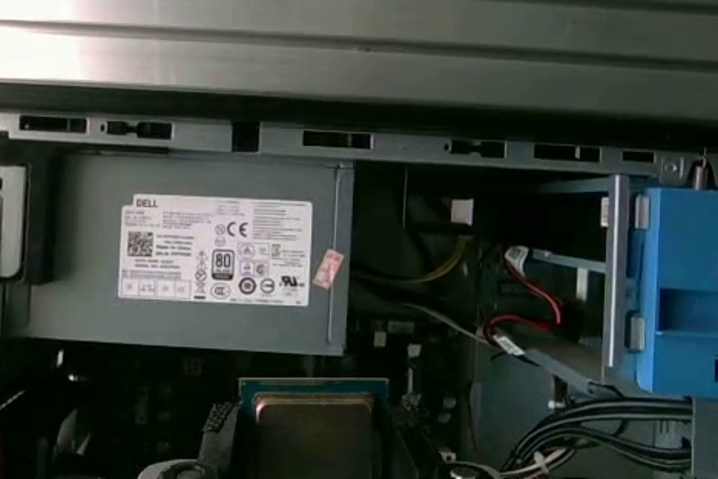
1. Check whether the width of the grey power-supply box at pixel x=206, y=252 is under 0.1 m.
Yes
